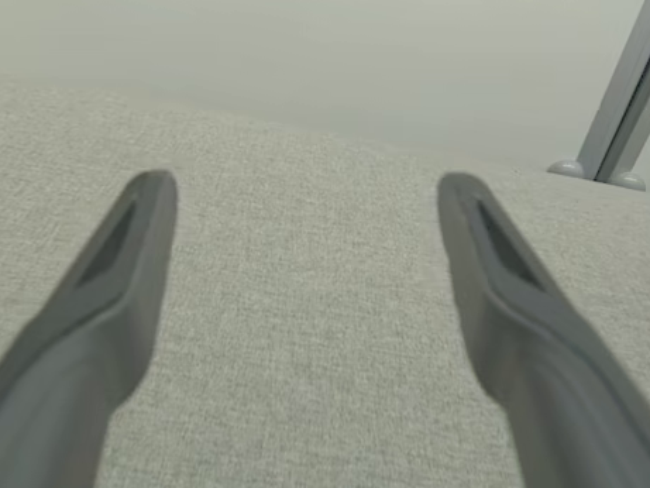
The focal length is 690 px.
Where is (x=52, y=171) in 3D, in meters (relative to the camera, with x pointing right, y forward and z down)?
(-0.138, 0.348, -0.037)

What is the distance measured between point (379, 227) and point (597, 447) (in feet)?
0.943

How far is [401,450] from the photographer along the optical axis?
0.810 feet

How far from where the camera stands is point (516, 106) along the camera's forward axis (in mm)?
726

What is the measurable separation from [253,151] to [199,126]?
0.044m

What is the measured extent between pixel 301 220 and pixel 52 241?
0.378 feet

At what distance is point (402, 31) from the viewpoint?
688mm

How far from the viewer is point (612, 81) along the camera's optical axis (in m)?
0.701

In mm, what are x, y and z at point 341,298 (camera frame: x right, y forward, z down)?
(7, 303, 22)

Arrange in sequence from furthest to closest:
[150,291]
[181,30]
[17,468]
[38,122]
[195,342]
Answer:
[181,30] > [38,122] > [195,342] > [150,291] > [17,468]

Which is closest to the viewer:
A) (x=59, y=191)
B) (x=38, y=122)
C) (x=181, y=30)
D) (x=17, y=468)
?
(x=17, y=468)

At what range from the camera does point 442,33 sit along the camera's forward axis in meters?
0.686

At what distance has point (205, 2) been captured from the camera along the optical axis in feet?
2.257

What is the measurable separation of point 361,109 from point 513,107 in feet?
0.537

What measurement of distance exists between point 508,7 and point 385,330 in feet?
1.597

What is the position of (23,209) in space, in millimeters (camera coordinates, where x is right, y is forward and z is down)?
(-138, 317, -16)

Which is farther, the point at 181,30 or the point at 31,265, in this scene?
the point at 181,30

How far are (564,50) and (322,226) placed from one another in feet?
1.508

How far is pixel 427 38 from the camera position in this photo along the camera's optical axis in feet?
2.265

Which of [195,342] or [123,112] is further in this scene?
[123,112]

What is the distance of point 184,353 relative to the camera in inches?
10.40

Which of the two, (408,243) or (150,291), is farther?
(408,243)

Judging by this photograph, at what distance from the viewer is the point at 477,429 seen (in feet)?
0.849
